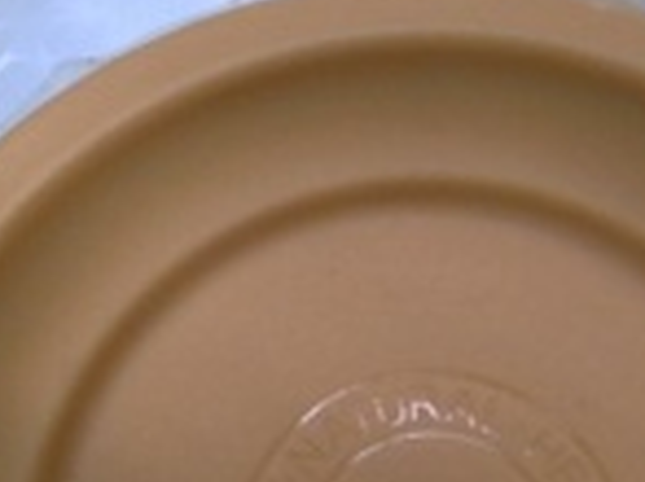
Does point (x=76, y=453) lie beyond 2 inches of the camera? Yes or no?

Yes

distance from camera to point (x=243, y=357)? Use inches. A rough figure will do.

3 inches

Give me the range from the camera to point (x=120, y=282). Use inches. A rough figure will do.

3 inches

Give the depth of point (x=239, y=308) relative to the camera. Use inches. A rough figure will do.

3 inches

Camera-to-point (x=146, y=212) range? Use inches. A rough figure will do.

3 inches

Point (x=217, y=221) is less than 2.5 inches from camera, true? Yes or no?

No

Tell me how far into the scene point (x=208, y=457) sits, measured from the camera. Use inches. A rough figure will do.

3 inches

